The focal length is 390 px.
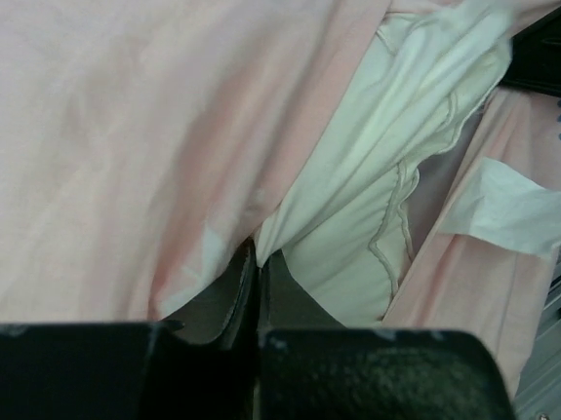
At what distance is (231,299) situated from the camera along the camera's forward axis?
0.299ft

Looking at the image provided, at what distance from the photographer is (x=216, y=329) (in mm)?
71

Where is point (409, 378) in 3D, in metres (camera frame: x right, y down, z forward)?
(0.010, 0.013, 0.031)

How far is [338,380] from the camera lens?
31 millimetres

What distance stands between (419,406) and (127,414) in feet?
0.074

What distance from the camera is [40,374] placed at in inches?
1.22

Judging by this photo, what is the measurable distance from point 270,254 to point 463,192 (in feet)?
0.361

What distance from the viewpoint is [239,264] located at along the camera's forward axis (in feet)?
0.389

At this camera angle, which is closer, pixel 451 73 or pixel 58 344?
pixel 58 344

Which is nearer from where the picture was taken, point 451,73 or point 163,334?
point 163,334

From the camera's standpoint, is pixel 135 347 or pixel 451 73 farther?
pixel 451 73

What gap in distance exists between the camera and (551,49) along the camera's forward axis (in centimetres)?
18.6

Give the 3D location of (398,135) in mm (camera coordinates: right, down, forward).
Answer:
(42, -27, 139)

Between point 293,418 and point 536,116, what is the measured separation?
0.225m

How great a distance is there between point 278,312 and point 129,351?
2.09 inches

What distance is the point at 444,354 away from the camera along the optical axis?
0.105ft

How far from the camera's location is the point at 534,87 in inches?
7.52

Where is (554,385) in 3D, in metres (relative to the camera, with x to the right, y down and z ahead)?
(0.259, 0.166, 0.368)

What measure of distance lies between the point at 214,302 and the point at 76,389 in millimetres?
59

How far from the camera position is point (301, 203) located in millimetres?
134

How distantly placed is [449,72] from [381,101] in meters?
0.030
